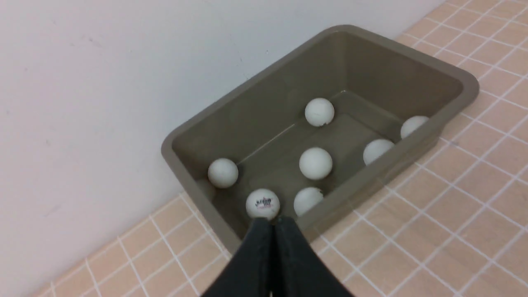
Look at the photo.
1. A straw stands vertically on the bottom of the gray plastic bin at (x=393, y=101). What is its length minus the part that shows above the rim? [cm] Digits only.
8.9
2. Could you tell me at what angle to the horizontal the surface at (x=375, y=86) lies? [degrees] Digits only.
79
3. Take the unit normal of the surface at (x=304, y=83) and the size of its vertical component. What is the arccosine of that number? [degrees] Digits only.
86
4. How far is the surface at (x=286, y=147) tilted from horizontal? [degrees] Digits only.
2
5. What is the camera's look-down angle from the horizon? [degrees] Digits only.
46
